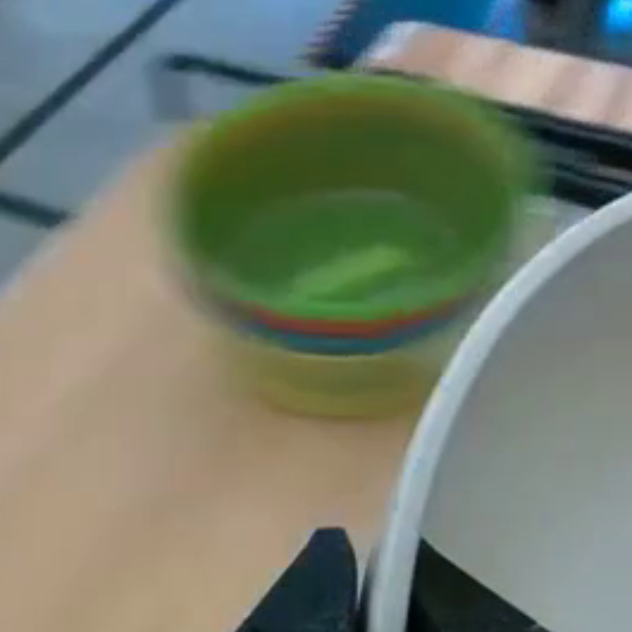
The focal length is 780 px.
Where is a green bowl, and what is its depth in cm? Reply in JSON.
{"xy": [349, 187], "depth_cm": 30.2}
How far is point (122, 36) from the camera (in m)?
2.38
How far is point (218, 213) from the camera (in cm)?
27.1
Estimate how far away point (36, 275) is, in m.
0.33
